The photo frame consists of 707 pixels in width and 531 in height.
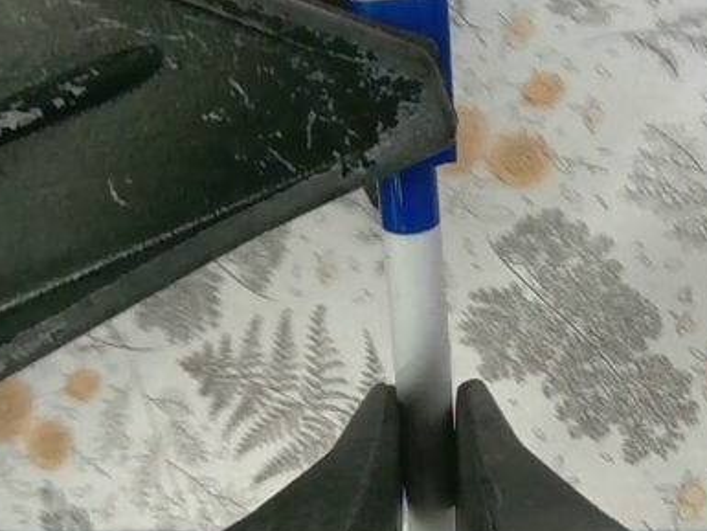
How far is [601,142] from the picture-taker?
0.388m

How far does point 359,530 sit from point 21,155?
5.6 cm

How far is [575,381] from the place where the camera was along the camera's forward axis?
14.42 inches

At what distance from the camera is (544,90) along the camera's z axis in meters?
0.404

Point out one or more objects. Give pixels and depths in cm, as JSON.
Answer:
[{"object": "white pen", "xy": [419, 309], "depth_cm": 12.2}]

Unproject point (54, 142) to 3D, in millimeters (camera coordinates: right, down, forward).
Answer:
(-33, -14, 93)

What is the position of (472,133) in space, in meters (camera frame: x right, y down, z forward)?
(0.063, -0.069, 0.414)

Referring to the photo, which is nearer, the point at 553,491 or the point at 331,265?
the point at 553,491

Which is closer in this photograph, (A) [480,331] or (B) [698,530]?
(B) [698,530]

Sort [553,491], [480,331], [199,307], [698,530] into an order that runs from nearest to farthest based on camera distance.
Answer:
[553,491], [698,530], [480,331], [199,307]

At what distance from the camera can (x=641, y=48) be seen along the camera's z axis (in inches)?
15.38

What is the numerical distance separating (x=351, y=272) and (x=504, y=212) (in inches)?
3.38

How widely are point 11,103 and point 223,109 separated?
0.022 m

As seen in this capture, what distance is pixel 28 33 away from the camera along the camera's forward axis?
8.9 centimetres

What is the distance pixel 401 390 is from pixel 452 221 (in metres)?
0.286

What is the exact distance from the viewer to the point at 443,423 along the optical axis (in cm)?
11.4

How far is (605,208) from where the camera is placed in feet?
1.246

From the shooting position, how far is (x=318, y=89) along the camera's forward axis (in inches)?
3.74
